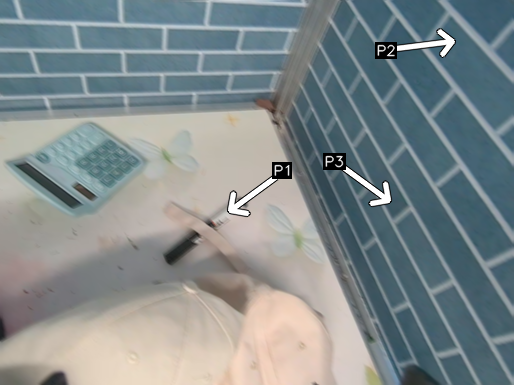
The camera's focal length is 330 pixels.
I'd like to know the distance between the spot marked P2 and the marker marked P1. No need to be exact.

339 millimeters.

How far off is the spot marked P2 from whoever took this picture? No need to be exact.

388 millimeters.

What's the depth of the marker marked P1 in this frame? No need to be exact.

516 millimeters.

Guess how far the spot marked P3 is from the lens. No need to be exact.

494 millimeters.

